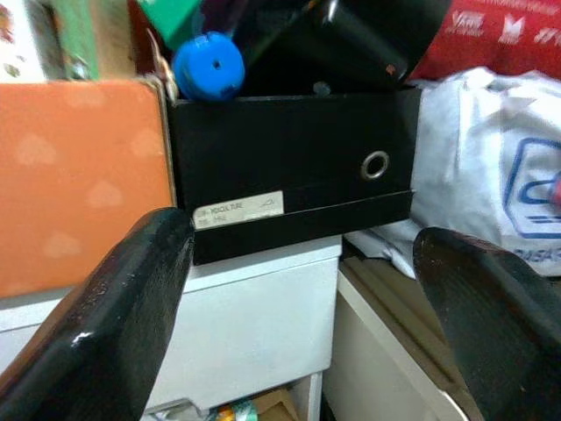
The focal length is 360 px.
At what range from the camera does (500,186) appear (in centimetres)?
34.3

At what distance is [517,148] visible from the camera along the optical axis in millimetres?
343

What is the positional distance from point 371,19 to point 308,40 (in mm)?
44

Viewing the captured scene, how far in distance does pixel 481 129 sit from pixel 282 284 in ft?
0.822

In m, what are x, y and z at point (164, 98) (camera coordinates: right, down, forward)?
(-0.084, -0.077, 0.248)

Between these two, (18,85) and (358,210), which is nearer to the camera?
(18,85)

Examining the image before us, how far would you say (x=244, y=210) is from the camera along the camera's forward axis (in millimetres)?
297

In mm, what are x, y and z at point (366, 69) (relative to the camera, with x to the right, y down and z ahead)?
(61, -104, 265)

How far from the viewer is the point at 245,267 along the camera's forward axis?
33.2cm

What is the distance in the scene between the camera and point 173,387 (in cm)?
36.2

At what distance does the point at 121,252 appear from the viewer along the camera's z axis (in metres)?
0.070

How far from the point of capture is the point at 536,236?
34.5 centimetres

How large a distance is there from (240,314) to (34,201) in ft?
0.661

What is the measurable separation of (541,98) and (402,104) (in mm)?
162

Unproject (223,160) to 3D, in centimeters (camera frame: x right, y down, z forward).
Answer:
(-4.6, -3.7, 27.1)

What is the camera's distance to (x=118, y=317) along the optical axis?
0.058m

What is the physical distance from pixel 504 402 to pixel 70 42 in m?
0.292

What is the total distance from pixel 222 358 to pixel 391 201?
0.234 m

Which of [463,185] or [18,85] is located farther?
[463,185]

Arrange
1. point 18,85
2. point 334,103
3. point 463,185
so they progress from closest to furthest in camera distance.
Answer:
point 18,85, point 334,103, point 463,185

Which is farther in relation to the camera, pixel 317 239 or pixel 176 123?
pixel 317 239

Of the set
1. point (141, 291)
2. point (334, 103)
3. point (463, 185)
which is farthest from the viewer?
point (463, 185)

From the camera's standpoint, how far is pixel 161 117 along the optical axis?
252mm
